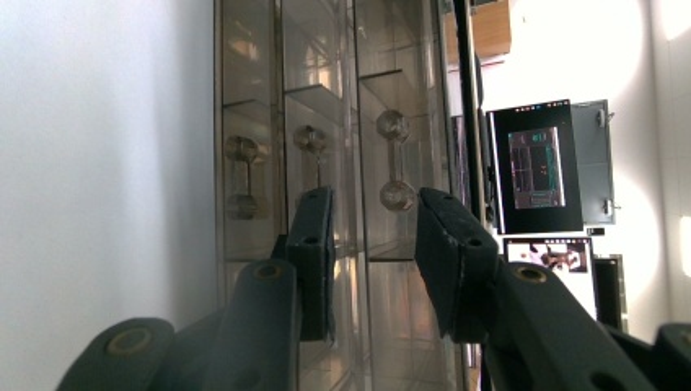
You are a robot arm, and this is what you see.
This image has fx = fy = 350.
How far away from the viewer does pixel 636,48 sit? Depth: 3.33 m.
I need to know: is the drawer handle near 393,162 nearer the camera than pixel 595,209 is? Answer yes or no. yes
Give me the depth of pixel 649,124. It's 3.32 m away.
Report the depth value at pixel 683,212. It's roughly 3.16 m from the lens.
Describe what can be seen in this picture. A dark two-fingered gripper reaches toward a set of see-through plastic compartments with round knobs on their fronts. A plain pale surface fills the left side. On the right, computer screens and a bright wall are visible, and the whole view appears turned on its side.
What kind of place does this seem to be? It looks like an indoor workspace with computer screens in the background.
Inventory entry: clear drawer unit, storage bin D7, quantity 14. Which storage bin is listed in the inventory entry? The listed storage bin is D7.
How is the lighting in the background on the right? Very bright, with washed-out patches
